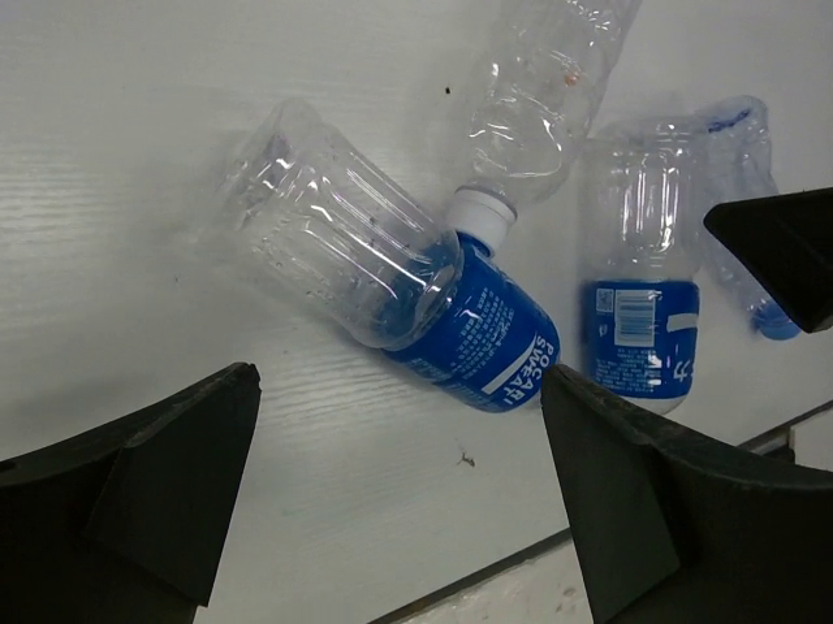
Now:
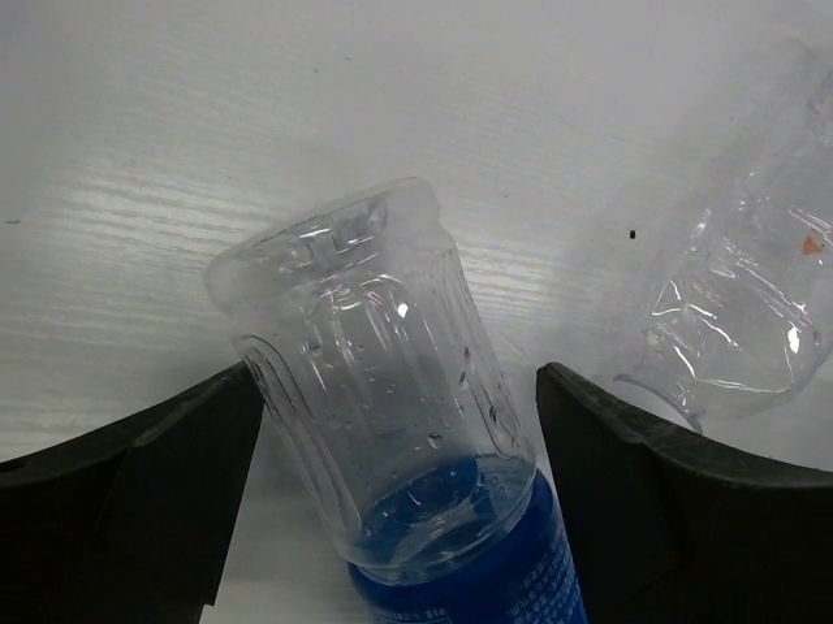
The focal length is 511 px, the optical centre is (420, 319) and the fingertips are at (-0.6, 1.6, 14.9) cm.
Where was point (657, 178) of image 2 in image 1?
[456, 44]
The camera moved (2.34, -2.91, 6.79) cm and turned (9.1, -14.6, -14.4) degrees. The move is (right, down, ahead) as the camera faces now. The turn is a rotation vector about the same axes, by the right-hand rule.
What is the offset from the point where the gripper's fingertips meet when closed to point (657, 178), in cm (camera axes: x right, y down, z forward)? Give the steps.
Same point in image 1: (456, 44)
Lens distortion: small, but there's too little parallax to triangulate reliably
Depth ≈ 20.5 cm
Right of the camera = (x - centre x) × depth / focal length = (657 - 420) × 20.5 / 511 = 9.5 cm
Down from the camera = (y - centre y) × depth / focal length = (178 - 319) × 20.5 / 511 = -5.7 cm
From the fingertips = (right, down, depth) - fingertips = (9.5, -5.7, 20.5) - (-0.6, 1.6, 14.9) = (10.1, -7.3, 5.6) cm
Between the fingers? no
